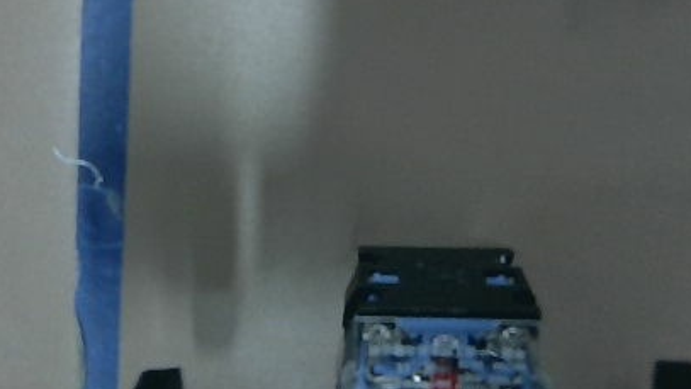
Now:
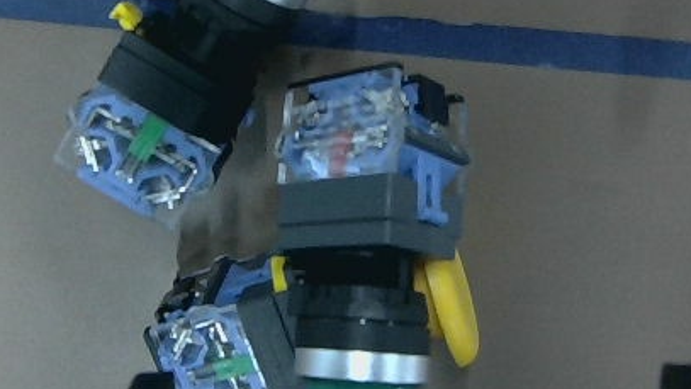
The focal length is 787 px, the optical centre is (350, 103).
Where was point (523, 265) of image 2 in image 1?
out of view
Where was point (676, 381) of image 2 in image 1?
on the gripper
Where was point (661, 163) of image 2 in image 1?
out of view
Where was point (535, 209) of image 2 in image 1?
out of view
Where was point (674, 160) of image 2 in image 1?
out of view
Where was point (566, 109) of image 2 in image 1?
out of view
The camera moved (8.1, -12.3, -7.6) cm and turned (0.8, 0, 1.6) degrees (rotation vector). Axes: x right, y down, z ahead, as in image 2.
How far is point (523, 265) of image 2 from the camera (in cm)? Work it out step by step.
Same point in image 1: out of view, so can't triangulate
Depth ≈ 22.1 cm
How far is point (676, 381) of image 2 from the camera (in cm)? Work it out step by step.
Same point in image 1: it moves with the camera, so can't triangulate
Depth ≈ 13.7 cm
